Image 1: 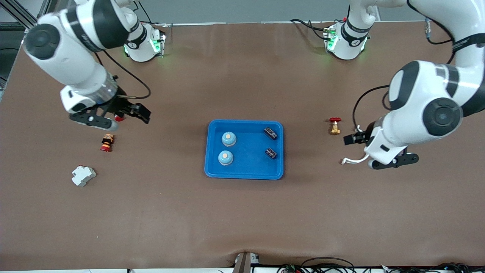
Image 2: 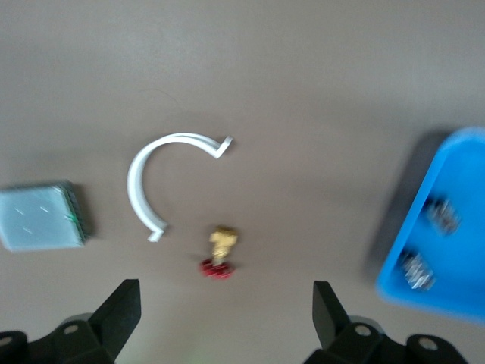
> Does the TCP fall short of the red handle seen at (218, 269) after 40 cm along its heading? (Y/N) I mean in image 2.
N
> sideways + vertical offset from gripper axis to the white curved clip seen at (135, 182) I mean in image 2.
15.0 cm to the left; 4.3 cm up
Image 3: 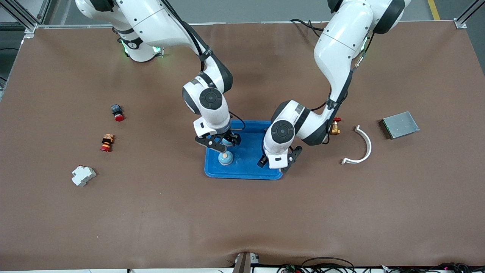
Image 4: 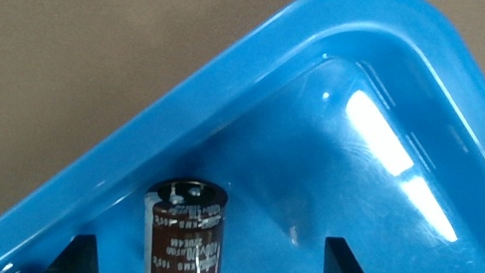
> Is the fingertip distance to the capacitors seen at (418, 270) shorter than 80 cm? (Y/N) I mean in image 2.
Y
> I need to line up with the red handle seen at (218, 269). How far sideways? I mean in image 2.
3.2 cm to the left
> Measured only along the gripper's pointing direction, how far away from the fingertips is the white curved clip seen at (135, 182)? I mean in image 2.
Approximately 27.0 cm
